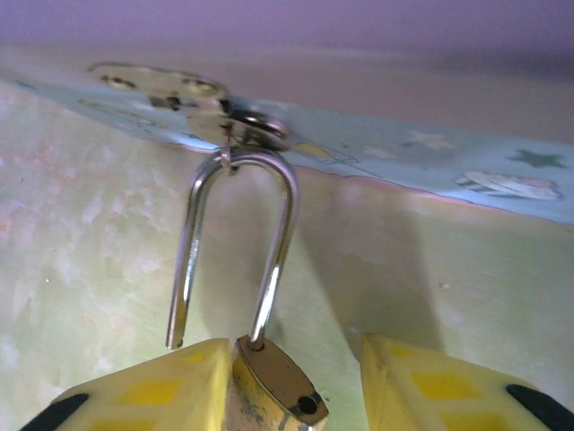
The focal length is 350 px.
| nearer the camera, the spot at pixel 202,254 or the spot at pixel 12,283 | The spot at pixel 202,254 |
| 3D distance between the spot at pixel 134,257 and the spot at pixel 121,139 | 50 mm |
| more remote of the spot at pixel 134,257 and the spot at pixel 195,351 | The spot at pixel 134,257 |
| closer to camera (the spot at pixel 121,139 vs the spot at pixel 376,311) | The spot at pixel 376,311 |
